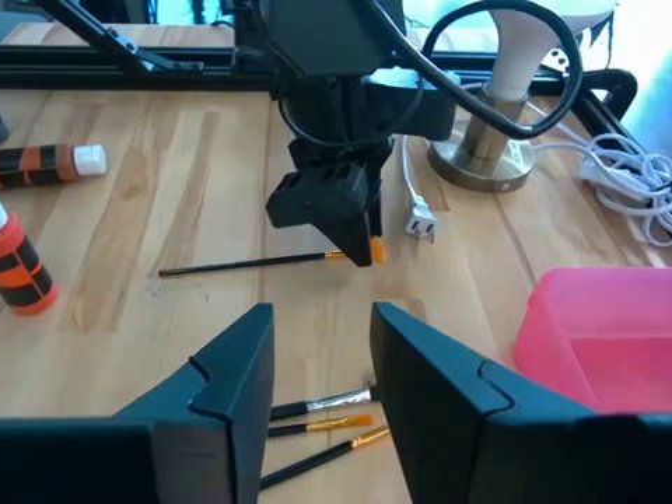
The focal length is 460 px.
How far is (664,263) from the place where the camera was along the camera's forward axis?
0.397m

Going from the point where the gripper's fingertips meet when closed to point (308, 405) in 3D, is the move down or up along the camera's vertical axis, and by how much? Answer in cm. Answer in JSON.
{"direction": "down", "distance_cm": 7.7}

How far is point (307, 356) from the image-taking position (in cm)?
30.7

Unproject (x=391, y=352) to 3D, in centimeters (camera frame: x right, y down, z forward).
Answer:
(1.1, 2.1, 9.7)

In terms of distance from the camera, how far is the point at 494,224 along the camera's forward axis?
41.2cm

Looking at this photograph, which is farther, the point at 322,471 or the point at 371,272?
the point at 371,272

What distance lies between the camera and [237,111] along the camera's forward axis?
499mm

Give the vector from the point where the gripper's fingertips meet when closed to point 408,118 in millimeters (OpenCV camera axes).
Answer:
(44, -99, 173)

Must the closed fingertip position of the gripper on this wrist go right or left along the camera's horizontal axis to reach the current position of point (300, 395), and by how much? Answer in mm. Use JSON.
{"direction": "left", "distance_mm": 22}

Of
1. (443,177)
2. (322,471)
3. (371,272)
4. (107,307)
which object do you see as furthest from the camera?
(443,177)

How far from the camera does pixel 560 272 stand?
28.8 centimetres

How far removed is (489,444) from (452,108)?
26.0cm

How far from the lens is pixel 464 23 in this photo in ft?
2.272

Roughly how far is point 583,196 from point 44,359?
470mm

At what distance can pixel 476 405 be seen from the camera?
0.215 ft

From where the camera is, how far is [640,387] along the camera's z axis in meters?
0.317

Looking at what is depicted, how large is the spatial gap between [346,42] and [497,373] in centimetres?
19.2

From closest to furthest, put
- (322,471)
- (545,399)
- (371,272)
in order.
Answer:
1. (545,399)
2. (322,471)
3. (371,272)

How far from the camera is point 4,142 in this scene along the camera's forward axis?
430mm

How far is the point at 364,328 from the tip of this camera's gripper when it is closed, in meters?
0.222

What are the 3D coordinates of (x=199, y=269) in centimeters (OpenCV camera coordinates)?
(-10.6, 1.3, 34.5)

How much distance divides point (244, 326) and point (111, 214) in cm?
34.2

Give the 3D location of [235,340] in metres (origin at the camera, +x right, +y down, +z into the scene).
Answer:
(-0.018, 0.016, 0.082)

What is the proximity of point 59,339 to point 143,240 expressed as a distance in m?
0.102

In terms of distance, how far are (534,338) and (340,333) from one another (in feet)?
0.398

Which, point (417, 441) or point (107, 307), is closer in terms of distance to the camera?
point (417, 441)

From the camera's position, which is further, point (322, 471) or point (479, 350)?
point (479, 350)
